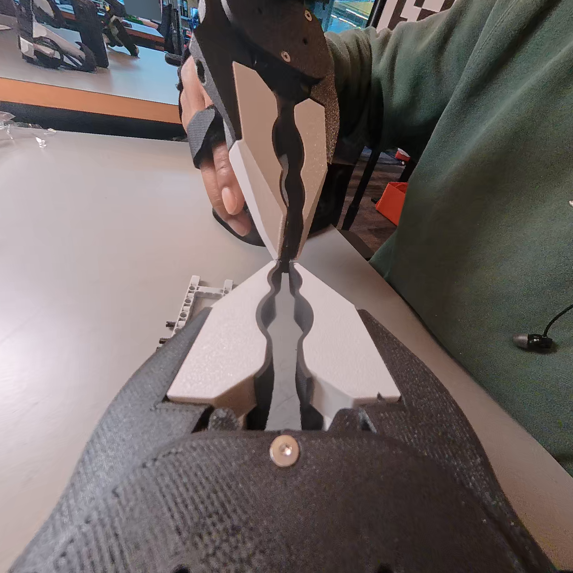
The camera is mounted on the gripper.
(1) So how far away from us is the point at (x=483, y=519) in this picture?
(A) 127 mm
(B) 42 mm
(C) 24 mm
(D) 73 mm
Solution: B
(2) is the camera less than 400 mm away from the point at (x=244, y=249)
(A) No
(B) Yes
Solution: B
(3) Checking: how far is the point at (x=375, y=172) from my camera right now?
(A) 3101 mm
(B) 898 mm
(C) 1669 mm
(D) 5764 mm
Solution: A
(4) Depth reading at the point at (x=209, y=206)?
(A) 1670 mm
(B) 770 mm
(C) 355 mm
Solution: C
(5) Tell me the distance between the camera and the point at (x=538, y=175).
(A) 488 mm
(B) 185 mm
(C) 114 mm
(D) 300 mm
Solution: B
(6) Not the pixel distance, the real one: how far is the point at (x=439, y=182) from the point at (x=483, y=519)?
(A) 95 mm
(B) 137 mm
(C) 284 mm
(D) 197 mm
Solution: C
